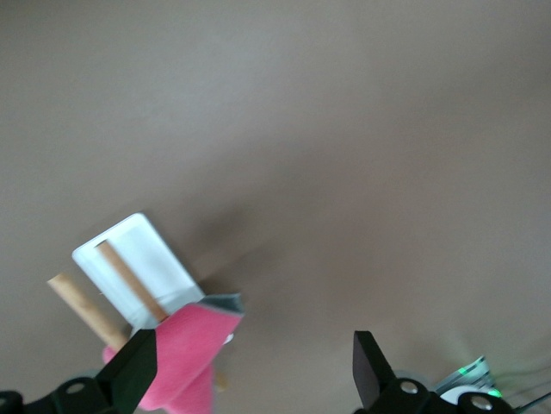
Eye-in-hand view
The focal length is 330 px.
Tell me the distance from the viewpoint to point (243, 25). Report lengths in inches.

Its depth is about 16.6 inches.

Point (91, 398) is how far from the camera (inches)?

It's roughly 3.9 inches from the lens.

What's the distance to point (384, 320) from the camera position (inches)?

It's 23.0 inches away.

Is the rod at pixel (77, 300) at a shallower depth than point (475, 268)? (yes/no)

Yes.

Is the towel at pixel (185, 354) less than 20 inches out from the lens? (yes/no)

Yes.

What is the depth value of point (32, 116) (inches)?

Its depth is about 15.7 inches.

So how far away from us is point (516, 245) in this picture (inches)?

Depth: 23.8 inches.

